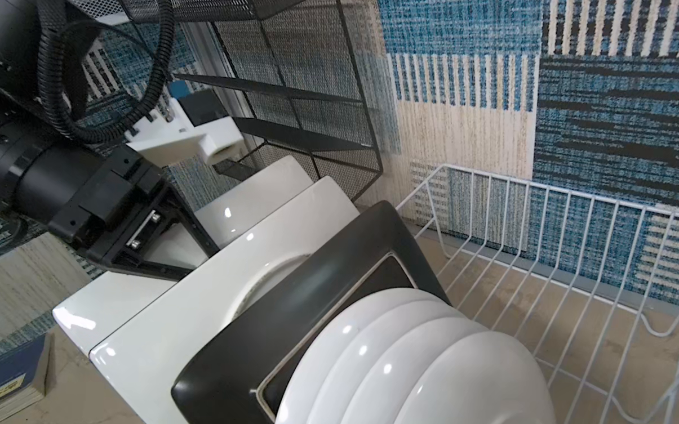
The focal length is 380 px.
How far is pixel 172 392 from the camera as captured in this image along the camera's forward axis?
0.229m

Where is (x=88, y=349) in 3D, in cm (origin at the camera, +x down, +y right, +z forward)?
(8.5, -15.8, 27.1)

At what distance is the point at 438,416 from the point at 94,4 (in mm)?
725

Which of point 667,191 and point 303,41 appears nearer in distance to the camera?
point 667,191

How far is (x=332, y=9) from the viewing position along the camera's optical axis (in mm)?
569

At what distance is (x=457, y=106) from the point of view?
1.646 feet

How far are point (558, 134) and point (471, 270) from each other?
20.0 cm

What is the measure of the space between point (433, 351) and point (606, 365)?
26.3 cm

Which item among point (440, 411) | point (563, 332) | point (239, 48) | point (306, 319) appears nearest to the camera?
point (440, 411)

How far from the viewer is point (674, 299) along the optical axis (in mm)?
394

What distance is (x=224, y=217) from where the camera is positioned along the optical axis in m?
0.332

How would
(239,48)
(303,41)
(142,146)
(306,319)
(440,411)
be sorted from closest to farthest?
(440,411), (306,319), (142,146), (303,41), (239,48)

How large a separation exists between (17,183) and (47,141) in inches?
1.19

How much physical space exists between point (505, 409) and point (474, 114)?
1.211 feet

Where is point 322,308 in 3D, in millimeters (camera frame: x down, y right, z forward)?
(63, -10, 262)

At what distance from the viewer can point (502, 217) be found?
0.524m

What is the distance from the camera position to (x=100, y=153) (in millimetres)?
296

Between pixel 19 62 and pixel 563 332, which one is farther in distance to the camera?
pixel 563 332

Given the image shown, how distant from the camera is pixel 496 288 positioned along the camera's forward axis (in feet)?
1.542

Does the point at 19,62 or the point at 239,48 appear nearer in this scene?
the point at 19,62

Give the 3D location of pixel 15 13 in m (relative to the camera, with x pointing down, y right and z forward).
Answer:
(-0.100, -0.173, 0.253)

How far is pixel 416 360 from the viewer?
0.219 meters

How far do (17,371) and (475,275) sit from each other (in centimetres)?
63.5
